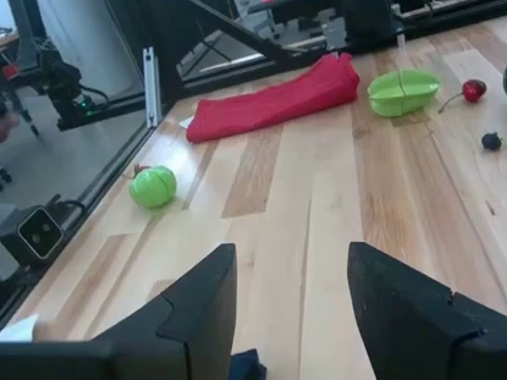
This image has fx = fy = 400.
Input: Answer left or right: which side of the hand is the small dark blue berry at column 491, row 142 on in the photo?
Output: right
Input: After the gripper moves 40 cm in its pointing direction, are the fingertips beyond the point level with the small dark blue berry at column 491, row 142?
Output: yes
